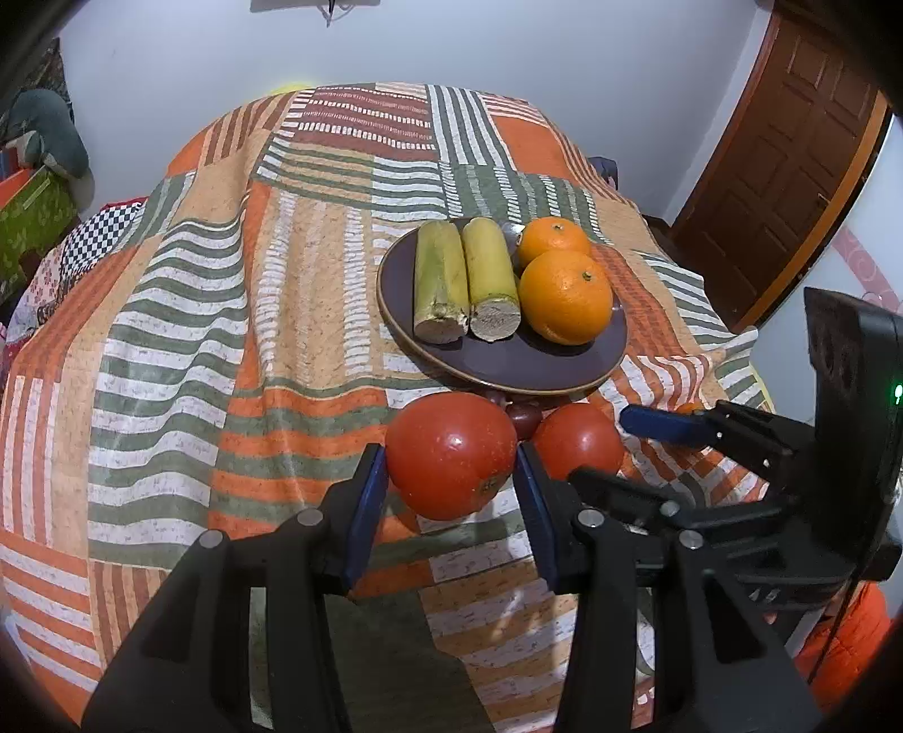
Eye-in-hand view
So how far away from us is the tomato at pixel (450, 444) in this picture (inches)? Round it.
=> Its depth is about 4 in.
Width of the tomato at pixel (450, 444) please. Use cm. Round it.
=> Approximately 4 cm.
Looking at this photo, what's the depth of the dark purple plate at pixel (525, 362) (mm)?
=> It's 223 mm away.
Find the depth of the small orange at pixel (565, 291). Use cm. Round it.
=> Close to 20 cm.
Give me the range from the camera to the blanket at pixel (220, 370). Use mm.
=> I'd estimate 182 mm.
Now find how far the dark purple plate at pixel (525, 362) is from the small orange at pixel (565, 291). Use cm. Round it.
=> roughly 5 cm
